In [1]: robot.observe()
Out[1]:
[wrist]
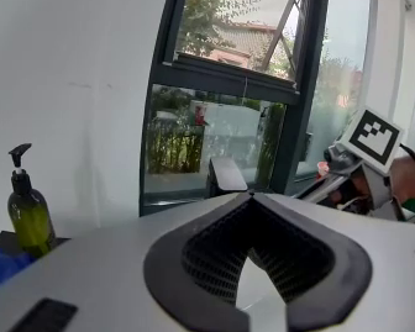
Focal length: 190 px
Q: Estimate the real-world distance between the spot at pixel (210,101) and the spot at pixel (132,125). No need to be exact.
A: about 0.51 m
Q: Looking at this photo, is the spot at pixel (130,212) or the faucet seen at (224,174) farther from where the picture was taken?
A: the spot at pixel (130,212)
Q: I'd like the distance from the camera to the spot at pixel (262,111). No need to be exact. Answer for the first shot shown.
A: about 0.94 m
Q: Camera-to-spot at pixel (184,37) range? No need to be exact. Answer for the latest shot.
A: about 0.60 m
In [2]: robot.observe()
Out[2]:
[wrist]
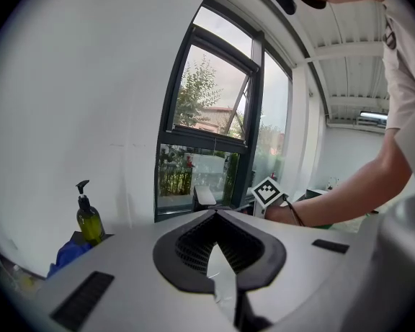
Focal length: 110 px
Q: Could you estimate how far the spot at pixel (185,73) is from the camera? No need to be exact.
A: about 0.61 m
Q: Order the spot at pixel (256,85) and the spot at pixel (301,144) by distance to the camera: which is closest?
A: the spot at pixel (256,85)
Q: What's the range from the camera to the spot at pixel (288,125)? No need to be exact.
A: about 1.47 m
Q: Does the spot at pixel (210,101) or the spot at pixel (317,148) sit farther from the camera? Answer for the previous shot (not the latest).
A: the spot at pixel (317,148)
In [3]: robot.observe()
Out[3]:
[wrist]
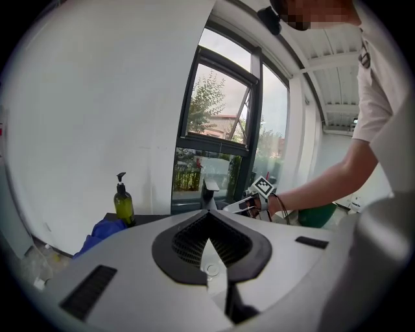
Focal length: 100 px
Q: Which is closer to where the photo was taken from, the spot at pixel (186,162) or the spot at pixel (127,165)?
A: the spot at pixel (127,165)
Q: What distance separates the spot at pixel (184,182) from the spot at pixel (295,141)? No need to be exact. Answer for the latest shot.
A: about 1.62 m
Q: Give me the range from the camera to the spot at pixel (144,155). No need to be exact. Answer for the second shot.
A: about 0.34 m
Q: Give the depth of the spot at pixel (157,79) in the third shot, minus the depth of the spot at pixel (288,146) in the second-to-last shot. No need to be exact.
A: -0.95 m
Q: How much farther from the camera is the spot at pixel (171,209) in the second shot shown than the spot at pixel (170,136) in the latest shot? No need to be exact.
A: 0.46 m
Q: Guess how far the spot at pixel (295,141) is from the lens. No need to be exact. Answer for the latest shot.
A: about 1.15 m
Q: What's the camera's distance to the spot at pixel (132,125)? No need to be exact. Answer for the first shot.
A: about 0.38 m
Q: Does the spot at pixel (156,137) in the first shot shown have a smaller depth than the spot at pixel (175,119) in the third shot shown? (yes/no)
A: no
